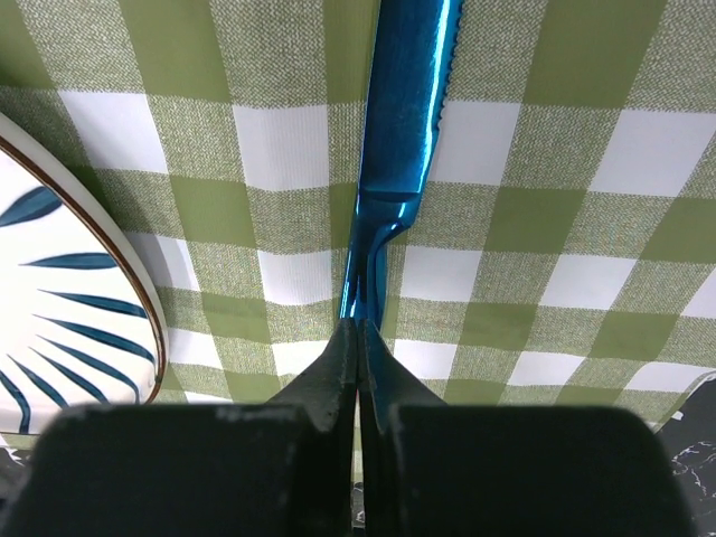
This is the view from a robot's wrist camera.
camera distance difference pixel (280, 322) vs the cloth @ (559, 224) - 3.5 centimetres
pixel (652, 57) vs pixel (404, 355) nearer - pixel (652, 57)
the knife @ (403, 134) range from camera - 11.7 centimetres
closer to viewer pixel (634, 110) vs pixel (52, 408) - pixel (634, 110)
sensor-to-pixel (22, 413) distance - 22.3 centimetres
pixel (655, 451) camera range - 3.3 centimetres
